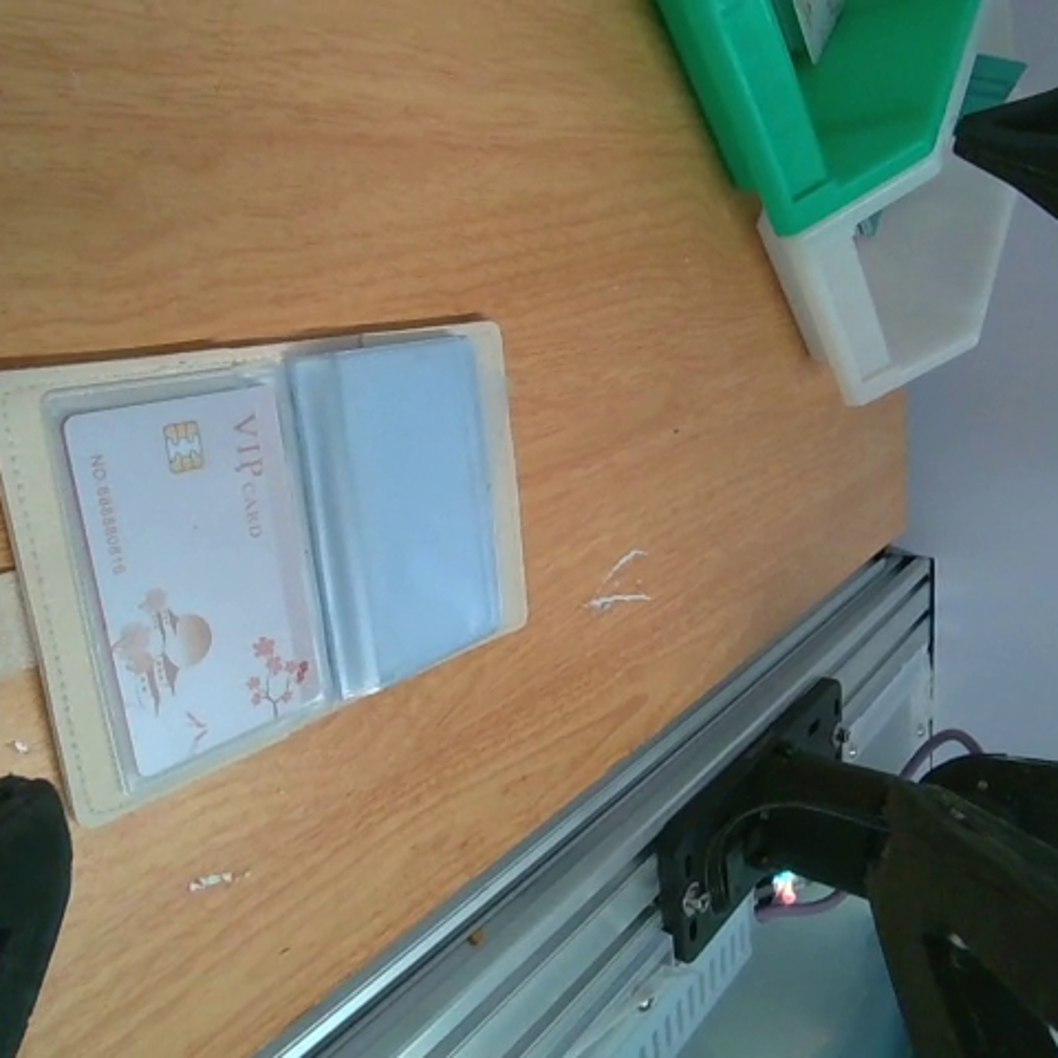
Operator: If the image were mistakenly rotated 180 degrees, which side of centre would the card holder at [208, 605] land on, left or right?
Robot: right
Operator: Tapping the card holder at [208, 605] on its right edge sends it which way, toward the centre or away from the centre of the image?
Robot: away from the centre
